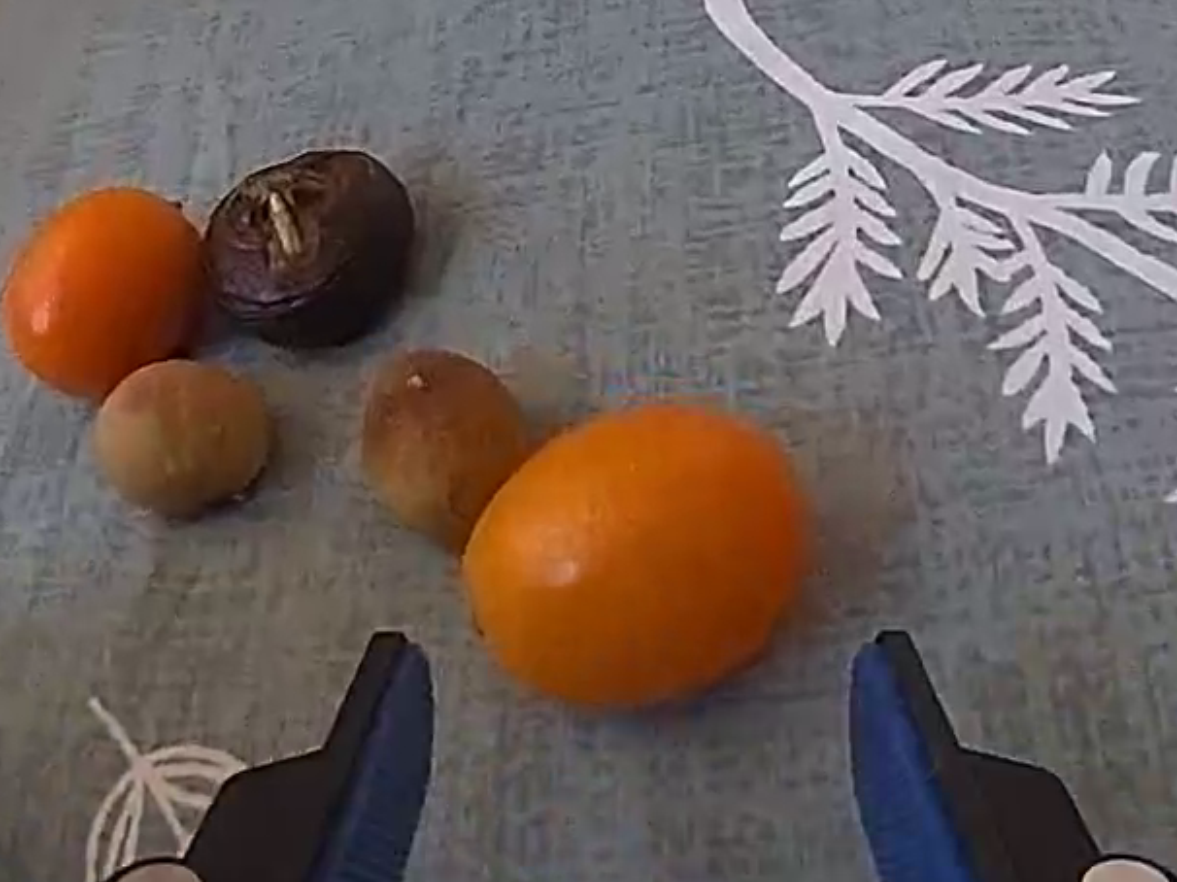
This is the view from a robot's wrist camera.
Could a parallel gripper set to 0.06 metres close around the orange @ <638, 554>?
Yes
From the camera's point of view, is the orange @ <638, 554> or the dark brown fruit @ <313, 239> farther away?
The dark brown fruit is deeper.
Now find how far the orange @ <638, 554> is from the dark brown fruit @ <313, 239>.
Just about 9.3 centimetres.
